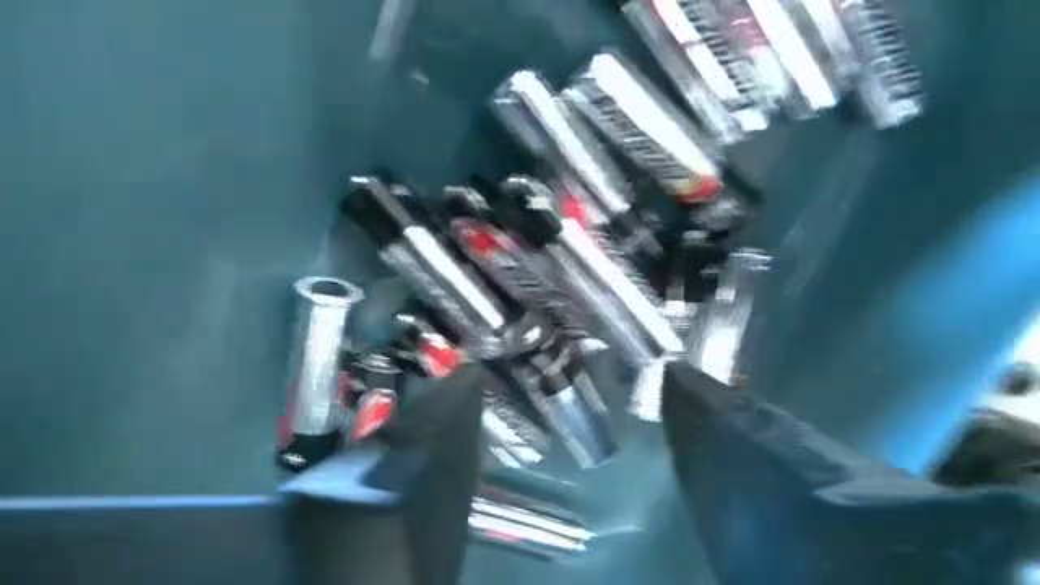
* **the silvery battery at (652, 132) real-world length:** 4 cm.
